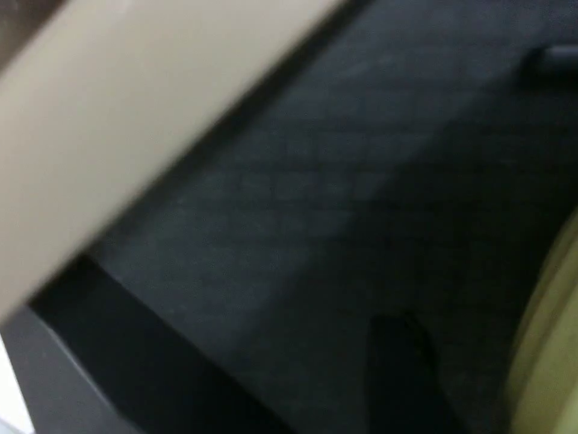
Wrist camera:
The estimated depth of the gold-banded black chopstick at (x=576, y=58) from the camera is 14.7 centimetres.
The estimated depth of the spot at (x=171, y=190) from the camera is 14.9 centimetres.
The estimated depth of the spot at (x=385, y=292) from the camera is 16.6 centimetres.
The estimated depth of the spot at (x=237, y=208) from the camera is 15.2 centimetres.
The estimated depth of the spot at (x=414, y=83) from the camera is 14.5 centimetres.
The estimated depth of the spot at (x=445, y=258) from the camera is 16.4 centimetres.
